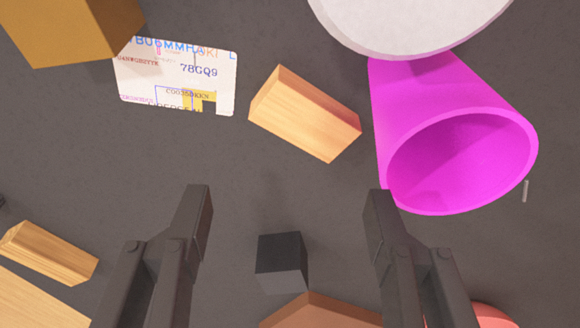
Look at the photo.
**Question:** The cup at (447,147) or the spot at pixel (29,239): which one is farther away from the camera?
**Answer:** the spot at pixel (29,239)

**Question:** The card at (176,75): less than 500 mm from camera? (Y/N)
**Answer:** Y

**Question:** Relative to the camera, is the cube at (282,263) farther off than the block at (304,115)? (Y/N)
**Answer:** Y

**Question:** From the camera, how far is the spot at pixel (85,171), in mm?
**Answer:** ~318 mm

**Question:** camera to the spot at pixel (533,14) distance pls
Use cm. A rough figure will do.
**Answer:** ~21 cm

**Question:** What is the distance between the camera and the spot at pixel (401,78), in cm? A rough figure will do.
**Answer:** ~17 cm

